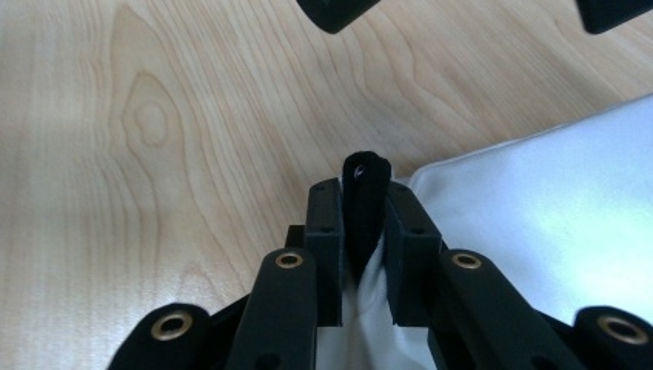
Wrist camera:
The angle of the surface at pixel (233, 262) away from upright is 90 degrees.
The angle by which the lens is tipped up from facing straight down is 32 degrees.
